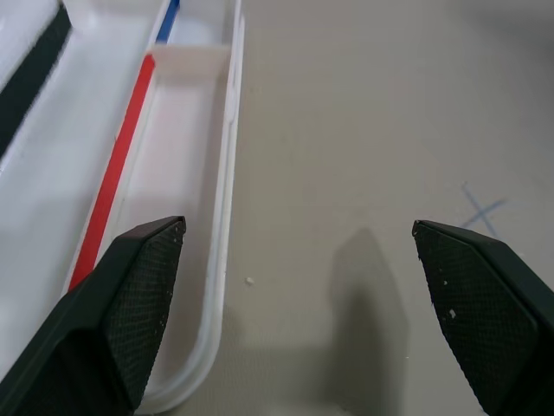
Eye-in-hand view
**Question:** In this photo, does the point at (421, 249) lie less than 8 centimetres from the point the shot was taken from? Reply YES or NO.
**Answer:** NO

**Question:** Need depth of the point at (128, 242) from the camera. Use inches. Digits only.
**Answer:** 2.9

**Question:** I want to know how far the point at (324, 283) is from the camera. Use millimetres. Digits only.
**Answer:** 112

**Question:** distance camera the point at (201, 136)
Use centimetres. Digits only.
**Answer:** 14.4

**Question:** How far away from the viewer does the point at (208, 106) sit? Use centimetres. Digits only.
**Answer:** 15.4

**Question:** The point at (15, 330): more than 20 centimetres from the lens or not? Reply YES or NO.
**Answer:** NO

